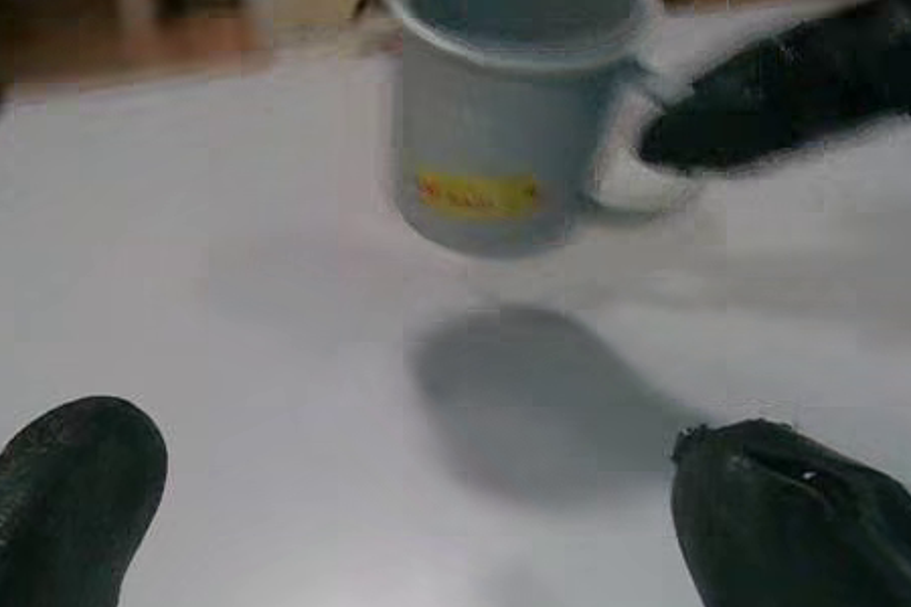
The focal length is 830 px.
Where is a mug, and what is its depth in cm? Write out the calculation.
Pixel: (521, 122)
Edges: (398, 100), (661, 87)
Apparent size = sqrt((661 - 398)^2 + (100 - 87)^2) = 263 px
True size ≈ 8.1 cm
Depth = focal length * true size / apparent size = 830 * 8.1 / 263 = 25.6 cm
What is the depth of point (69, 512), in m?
0.076
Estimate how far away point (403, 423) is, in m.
0.276
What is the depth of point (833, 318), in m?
0.297
